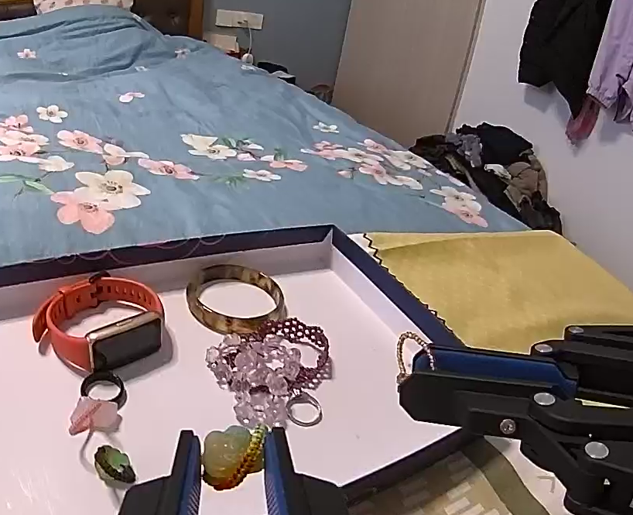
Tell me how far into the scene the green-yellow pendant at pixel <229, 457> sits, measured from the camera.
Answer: ~11.5 cm
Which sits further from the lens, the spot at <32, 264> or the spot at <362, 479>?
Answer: the spot at <32, 264>
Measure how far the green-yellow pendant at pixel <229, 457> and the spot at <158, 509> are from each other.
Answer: ~3.6 cm
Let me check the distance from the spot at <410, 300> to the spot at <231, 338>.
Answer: ~12.1 cm
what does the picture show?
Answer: black grippers with blue pads are over a shallow white box holding a red-orange banded watch, bracelets, rings and small ornaments, with a blue floral bedspread behind it.
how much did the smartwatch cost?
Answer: can't tell from the photo
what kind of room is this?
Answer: a bedroom
